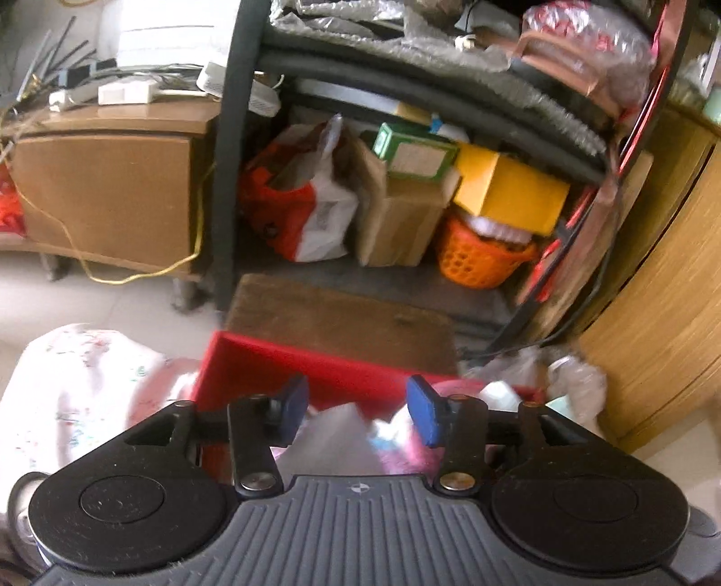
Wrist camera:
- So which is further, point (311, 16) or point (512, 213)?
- Point (512, 213)
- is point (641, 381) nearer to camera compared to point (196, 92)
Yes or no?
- No
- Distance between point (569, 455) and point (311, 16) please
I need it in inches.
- 16.7 in
